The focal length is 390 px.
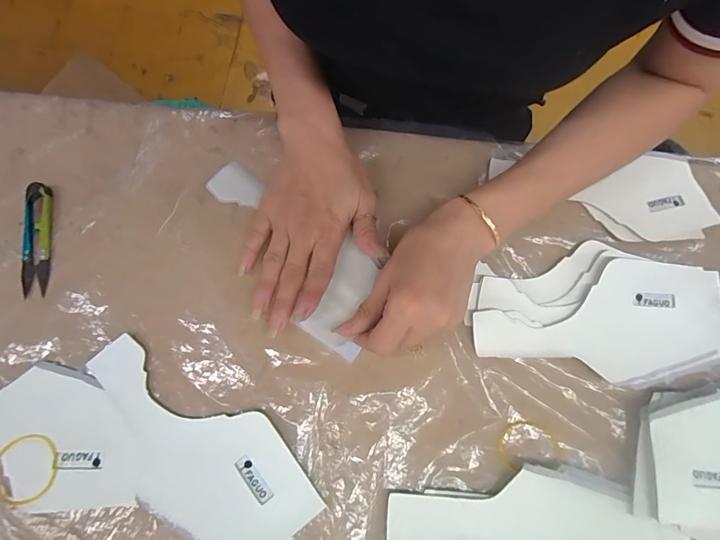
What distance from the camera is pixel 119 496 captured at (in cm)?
27.4

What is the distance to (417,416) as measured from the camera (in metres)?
0.298

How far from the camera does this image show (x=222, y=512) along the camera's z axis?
275 mm

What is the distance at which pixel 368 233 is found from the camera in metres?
0.313

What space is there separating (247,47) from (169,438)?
1.314 metres

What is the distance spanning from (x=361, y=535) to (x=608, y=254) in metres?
0.293

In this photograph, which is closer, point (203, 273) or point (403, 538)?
point (403, 538)

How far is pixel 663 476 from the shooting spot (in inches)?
10.85

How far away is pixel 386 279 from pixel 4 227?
0.323 meters

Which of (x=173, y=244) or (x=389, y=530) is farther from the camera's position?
(x=173, y=244)

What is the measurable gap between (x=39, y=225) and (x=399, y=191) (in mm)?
306

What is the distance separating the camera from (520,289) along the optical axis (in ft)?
1.077

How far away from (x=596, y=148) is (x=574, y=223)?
8.4 centimetres

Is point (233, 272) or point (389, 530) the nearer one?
point (389, 530)

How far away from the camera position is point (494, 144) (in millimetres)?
370

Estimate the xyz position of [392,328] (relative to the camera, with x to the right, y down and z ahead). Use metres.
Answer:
(0.022, 0.039, 0.261)

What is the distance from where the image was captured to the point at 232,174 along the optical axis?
0.348m

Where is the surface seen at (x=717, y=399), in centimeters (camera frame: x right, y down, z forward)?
(26.3, 9.5, 29.3)

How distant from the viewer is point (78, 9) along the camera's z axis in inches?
52.46

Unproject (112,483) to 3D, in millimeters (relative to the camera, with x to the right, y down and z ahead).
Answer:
(-174, 150, 276)

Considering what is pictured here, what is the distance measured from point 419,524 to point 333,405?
0.100 metres
